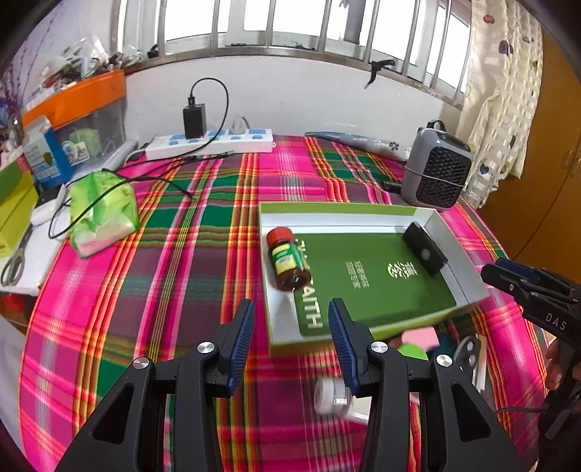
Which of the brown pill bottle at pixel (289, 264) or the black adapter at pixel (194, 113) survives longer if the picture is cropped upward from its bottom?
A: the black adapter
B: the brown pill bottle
A
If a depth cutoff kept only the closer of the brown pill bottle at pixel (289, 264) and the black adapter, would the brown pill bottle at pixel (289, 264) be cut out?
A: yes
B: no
B
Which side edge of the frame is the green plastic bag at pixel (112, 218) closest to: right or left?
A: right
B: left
B
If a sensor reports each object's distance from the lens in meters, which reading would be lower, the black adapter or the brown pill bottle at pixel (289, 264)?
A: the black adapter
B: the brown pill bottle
B
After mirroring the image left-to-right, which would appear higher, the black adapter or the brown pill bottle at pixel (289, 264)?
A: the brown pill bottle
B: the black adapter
B
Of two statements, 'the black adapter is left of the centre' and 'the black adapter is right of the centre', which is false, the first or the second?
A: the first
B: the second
B
